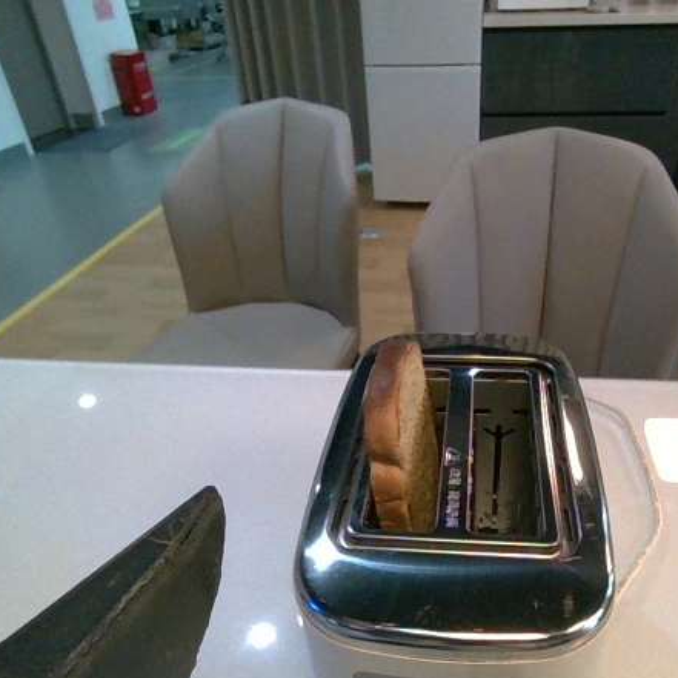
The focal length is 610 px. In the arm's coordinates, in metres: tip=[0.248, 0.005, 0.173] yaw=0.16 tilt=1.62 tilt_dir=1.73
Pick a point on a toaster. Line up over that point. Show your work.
Toaster: at (460, 629)
Where the gripper would land: below the picture
Offset right in the picture ≈ 0.002 m
Offset up in the picture ≈ 0.103 m
Picture right, in the arm's axes = (cos(yaw), sin(yaw)) = (cos(0.16), sin(0.16)) = (0.987, 0.159)
Picture up, in the arm's axes = (-sin(yaw), cos(yaw)) = (-0.159, 0.987)
Move = offset right × picture right + offset up × picture up = 0.002 × (0.987, 0.159) + 0.103 × (-0.159, 0.987) = (-0.014, 0.102) m
Goal = tip + move = (0.248, 0.005) + (-0.014, 0.102) = (0.234, 0.107) m
Distance to move = √((-0.014)² + 0.102²) = 0.103 m
Lined up before moving (within 0.02 m)? 0.103 ≥ 0.02, so no
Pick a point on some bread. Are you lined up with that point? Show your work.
Bread: at (398, 415)
Where the gripper would land: below the picture
Offset right in the picture ≈ -0.025 m
Offset up in the picture ≈ 0.199 m
Picture right, in the arm's axes = (cos(yaw), sin(yaw)) = (cos(0.16), sin(0.16)) = (0.987, 0.159)
Picture up, in the arm's axes = (-sin(yaw), cos(yaw)) = (-0.159, 0.987)
Move = offset right × picture right + offset up × picture up = -0.025 × (0.987, 0.159) + 0.199 × (-0.159, 0.987) = (-0.056, 0.192) m
Goal = tip + move = (0.248, 0.005) + (-0.056, 0.192) = (0.192, 0.197) m
Distance to move = √((-0.056)² + 0.192²) = 0.200 m
Lined up (within 0.02 m)? 0.200 ≥ 0.02, so no
